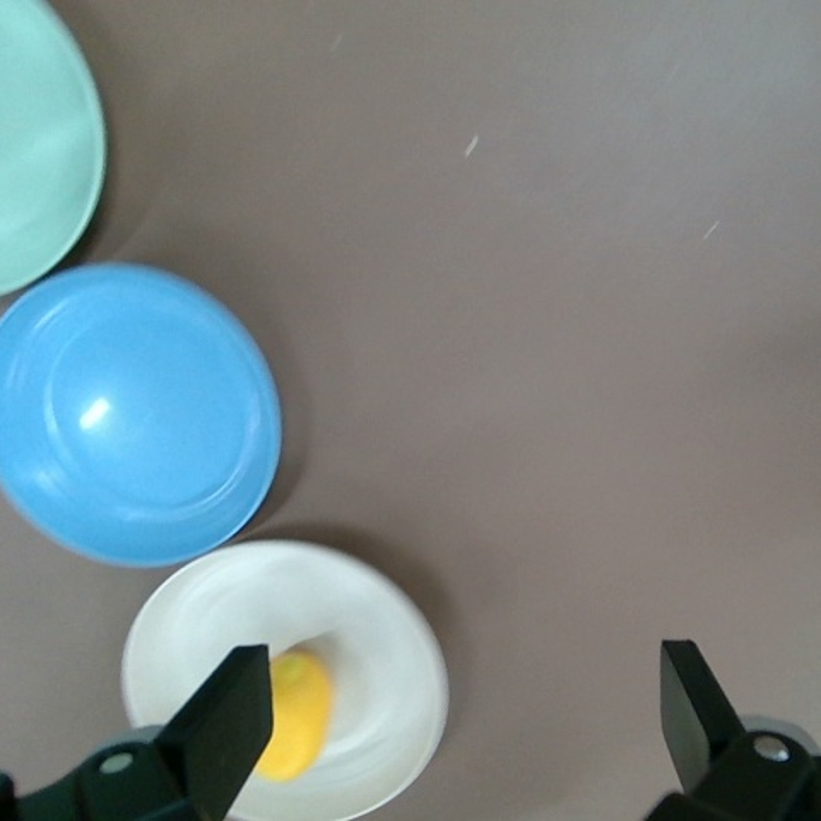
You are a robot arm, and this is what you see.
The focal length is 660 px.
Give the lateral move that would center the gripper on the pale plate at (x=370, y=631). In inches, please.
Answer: left by 3.4 in
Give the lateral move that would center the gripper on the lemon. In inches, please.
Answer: left by 5.0 in
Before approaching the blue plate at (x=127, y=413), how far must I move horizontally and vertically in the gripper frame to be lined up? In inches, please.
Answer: left by 9.5 in, then up by 1.1 in
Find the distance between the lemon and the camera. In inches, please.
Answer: 17.3 in
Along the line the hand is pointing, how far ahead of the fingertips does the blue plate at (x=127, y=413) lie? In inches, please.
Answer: 11.0 in
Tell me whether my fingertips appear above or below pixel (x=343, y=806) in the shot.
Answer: above
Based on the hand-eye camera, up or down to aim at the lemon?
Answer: down
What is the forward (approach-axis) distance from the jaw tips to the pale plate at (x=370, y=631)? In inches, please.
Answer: 11.7 in
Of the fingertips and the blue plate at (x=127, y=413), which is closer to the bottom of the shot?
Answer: the fingertips
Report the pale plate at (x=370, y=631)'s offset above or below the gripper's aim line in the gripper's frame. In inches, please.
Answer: down by 5.2 in
